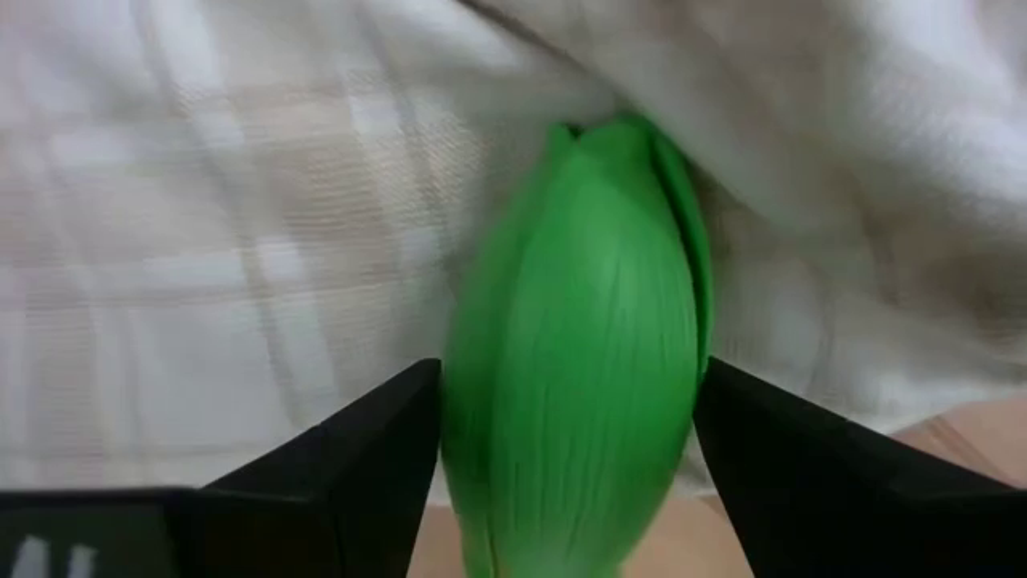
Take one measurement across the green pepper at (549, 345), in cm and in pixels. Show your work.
True size ≈ 4.7 cm
Endpoints: (445, 345), (710, 345)
Size in the image = 710 - 445 = 265 px
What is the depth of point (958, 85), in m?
0.06
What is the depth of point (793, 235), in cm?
8.9
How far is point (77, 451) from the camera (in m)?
0.12
